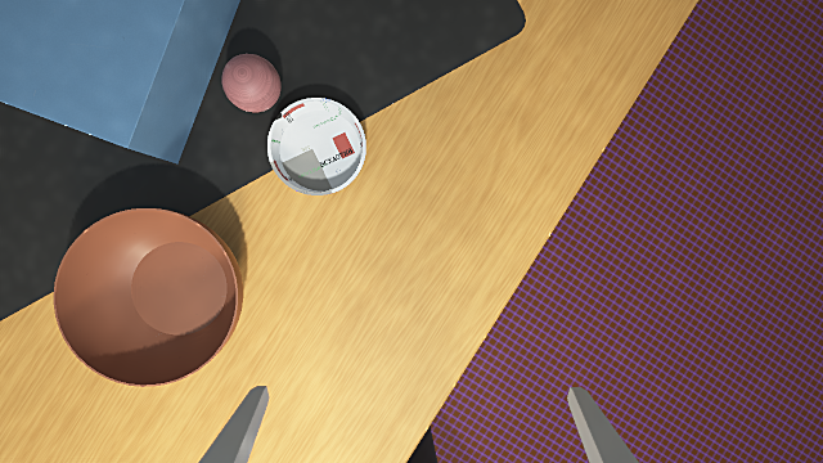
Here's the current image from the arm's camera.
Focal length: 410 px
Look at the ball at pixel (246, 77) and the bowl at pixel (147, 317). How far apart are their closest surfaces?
8 cm

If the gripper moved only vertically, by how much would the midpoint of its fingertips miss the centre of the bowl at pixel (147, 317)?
17 cm

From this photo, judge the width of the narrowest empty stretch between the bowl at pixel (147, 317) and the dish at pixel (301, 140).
6 cm

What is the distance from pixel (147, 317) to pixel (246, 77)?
19 cm

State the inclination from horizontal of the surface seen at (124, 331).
47°

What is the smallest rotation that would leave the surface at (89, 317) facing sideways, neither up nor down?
25°

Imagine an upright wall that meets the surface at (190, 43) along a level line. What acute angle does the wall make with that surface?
0°

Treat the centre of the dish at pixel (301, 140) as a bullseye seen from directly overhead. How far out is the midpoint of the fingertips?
12 cm

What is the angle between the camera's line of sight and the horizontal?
87°

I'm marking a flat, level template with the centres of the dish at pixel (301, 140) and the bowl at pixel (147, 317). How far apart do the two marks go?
15 cm

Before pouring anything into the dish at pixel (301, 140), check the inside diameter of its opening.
7 cm

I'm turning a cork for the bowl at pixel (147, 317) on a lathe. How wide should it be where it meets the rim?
11 cm

